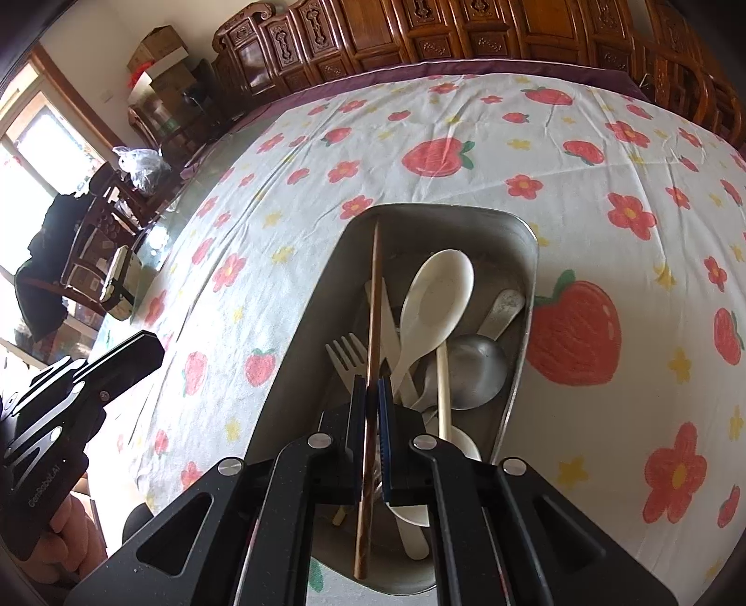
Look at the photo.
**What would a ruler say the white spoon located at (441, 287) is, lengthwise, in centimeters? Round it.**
close to 7 centimeters

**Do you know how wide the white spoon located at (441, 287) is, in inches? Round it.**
It measures about 1 inch.

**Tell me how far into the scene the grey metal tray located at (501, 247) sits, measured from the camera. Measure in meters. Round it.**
Depth: 0.17 meters.

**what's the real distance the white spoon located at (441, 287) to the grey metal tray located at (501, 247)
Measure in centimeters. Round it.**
It comes to 6 centimeters.

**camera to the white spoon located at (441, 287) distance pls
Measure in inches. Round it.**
6 inches, roughly.

